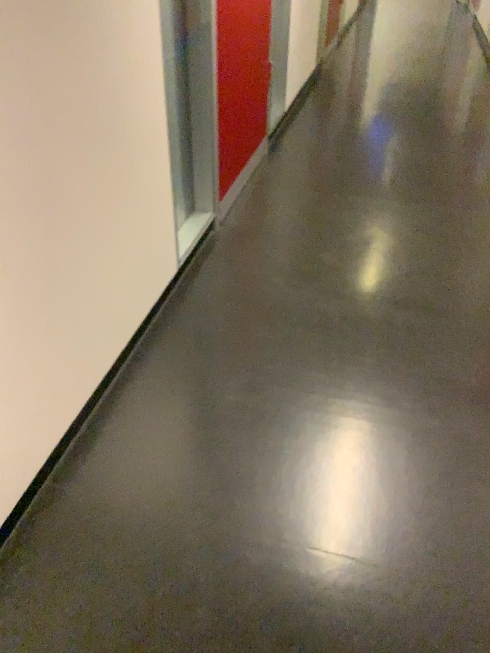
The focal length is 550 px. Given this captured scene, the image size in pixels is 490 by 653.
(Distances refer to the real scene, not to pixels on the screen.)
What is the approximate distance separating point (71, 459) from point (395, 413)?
2.96 ft

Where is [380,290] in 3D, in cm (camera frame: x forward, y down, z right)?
(207, -11, 52)

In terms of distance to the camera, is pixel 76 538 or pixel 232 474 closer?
pixel 76 538

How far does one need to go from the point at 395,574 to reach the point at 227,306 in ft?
3.52

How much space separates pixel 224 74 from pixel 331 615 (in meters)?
2.00

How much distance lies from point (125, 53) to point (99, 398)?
0.92 m

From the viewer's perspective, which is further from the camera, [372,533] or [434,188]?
[434,188]

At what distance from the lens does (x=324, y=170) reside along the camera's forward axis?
119 inches

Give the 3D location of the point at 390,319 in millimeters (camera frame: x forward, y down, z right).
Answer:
(1934, -2, 519)

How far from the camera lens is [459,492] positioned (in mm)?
1354

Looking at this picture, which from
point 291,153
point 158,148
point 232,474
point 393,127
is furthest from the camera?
point 393,127

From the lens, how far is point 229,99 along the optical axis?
2.39 m

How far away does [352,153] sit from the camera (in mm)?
3258

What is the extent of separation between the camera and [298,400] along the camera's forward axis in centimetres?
161

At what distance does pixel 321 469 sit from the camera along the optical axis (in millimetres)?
1412

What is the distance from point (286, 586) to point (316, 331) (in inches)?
35.4

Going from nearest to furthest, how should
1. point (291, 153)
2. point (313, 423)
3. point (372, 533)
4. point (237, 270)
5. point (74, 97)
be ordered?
point (74, 97)
point (372, 533)
point (313, 423)
point (237, 270)
point (291, 153)

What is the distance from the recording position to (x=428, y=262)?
2.24 metres

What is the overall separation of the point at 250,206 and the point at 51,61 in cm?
164

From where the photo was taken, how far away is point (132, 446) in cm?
147

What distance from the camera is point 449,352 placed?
179 cm

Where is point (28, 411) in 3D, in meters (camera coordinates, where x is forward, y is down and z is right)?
(1.21, 0.20, -0.48)

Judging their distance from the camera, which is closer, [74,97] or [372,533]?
[74,97]
